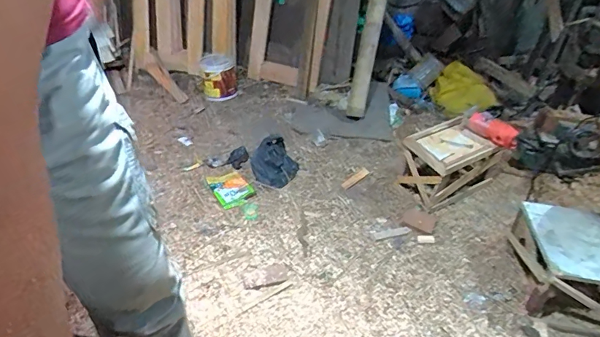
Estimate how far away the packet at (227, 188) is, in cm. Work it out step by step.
Opposite edges: (206, 178), (255, 194)
Physical span ≈ 20.5 cm
Span in the image = √((255 − 206)² + (194 − 178)²) = 52 px
Focal length ≈ 430 px
Distance from the camera = focal length × physical span ÷ span in the image = 430 × 20.5 ÷ 52 = 169.5 cm
